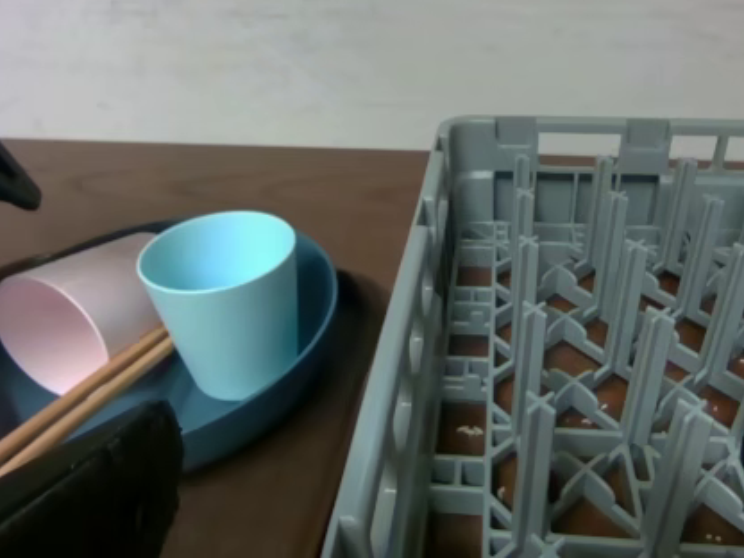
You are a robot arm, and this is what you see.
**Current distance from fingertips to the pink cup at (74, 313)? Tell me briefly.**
0.277m.

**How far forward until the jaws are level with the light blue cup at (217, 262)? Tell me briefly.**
Roughly 0.208m.

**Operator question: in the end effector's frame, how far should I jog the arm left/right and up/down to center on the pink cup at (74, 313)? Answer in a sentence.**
The gripper should go 0.193m to the left and 0.089m down.

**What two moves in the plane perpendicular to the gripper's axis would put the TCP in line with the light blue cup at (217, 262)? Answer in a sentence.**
Shift 0.128m to the left and 0.074m down.

